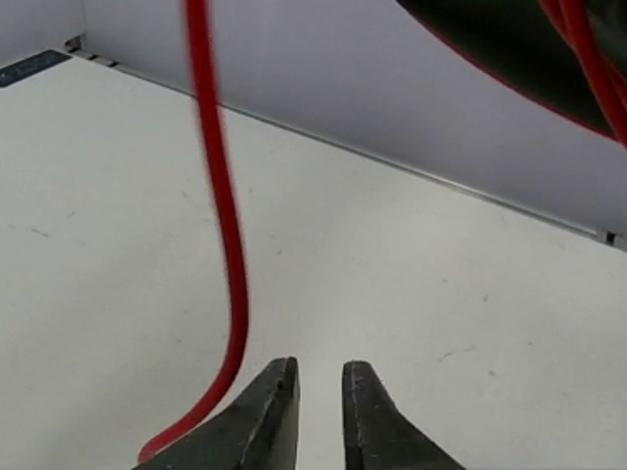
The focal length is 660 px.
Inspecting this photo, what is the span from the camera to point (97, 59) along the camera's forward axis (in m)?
0.832

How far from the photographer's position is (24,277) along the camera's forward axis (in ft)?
1.589

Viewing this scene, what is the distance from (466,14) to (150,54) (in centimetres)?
68.2

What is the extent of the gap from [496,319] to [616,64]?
1.132 ft

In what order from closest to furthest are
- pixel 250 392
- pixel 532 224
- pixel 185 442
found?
pixel 185 442, pixel 250 392, pixel 532 224

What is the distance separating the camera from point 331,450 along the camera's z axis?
0.397 meters

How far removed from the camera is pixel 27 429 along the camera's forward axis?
38.2 cm

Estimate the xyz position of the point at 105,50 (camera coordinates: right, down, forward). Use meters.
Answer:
(-0.257, -0.227, 0.850)

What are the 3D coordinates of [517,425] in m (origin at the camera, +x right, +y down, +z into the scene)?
(0.140, 0.130, 0.431)

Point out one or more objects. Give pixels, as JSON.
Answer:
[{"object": "cable", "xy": [222, 229]}]

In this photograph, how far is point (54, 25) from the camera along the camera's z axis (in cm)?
79.7

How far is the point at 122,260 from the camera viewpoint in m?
0.513

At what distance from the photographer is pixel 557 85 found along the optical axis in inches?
8.04

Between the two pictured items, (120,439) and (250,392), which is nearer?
(250,392)

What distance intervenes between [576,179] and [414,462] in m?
0.658

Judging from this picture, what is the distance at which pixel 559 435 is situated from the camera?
1.406ft

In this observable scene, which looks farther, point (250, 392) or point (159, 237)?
point (159, 237)

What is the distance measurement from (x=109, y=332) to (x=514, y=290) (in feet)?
1.072
